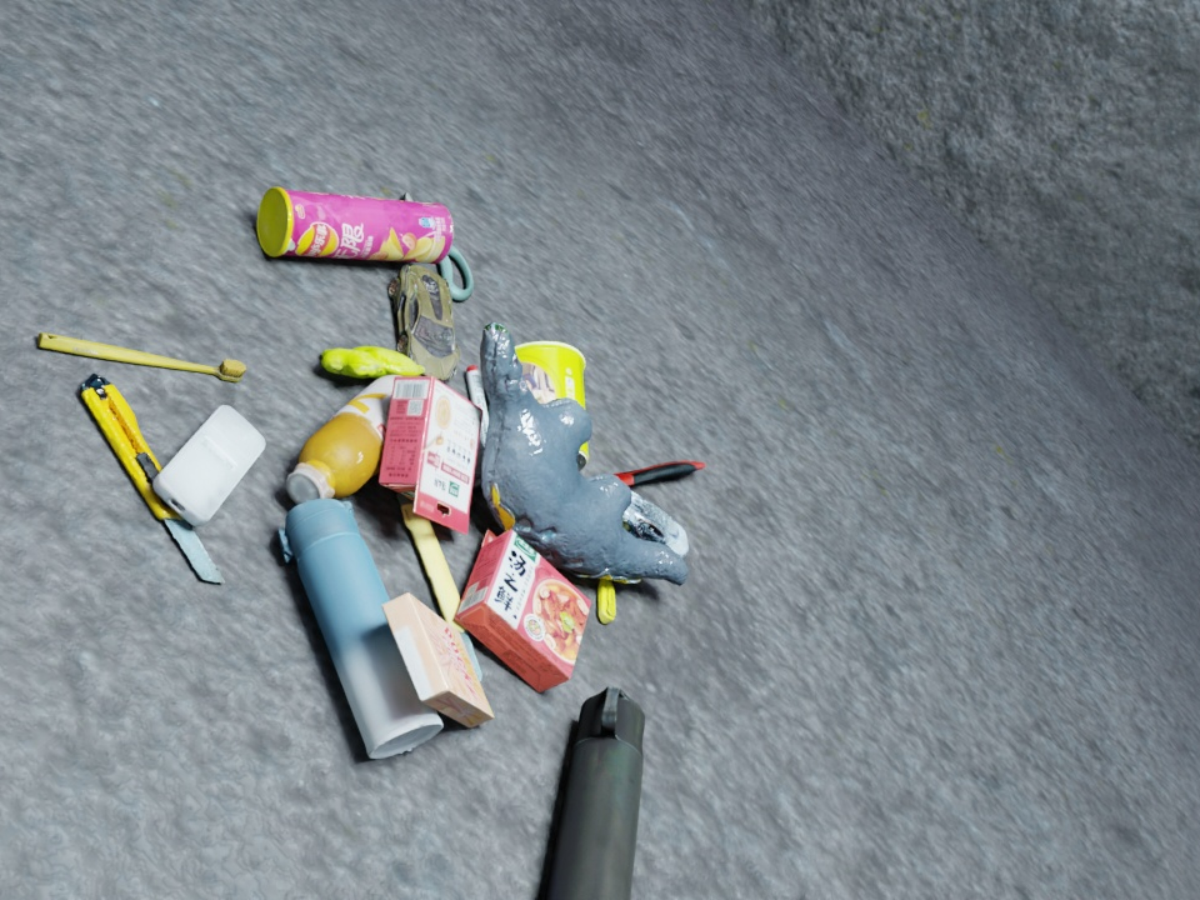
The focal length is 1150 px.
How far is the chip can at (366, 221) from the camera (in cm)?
124.6
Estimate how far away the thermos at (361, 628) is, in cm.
94.6
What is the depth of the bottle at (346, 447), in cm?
106.5
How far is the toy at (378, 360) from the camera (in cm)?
115.7
